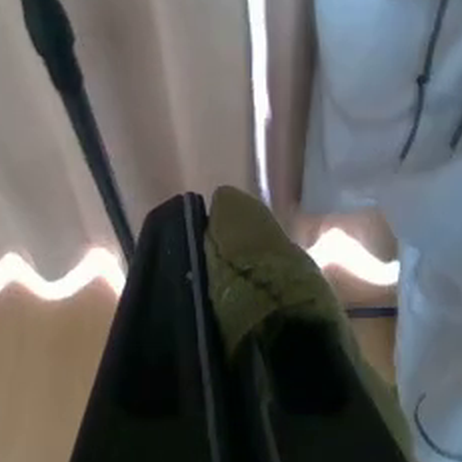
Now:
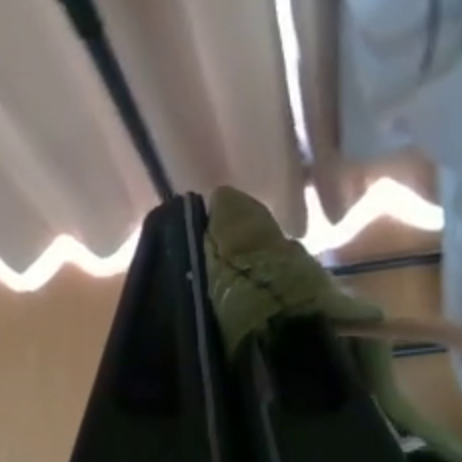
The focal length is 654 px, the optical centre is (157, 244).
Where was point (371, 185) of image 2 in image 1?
[322, 234]
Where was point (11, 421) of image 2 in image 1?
out of view
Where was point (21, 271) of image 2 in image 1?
out of view
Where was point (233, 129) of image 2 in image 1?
[196, 170]
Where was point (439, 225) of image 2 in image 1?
[388, 282]
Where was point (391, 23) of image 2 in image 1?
[367, 107]
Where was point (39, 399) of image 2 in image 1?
out of view
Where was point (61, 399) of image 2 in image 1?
out of view
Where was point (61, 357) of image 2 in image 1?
out of view
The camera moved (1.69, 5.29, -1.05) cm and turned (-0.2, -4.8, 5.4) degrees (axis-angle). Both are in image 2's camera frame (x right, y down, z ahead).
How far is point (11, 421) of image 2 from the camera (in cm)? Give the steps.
In image 1: out of view, so can't triangulate
Estimated depth ≈ 128.4 cm
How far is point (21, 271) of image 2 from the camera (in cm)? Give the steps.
In image 1: out of view, so can't triangulate
Estimated depth ≈ 141.8 cm
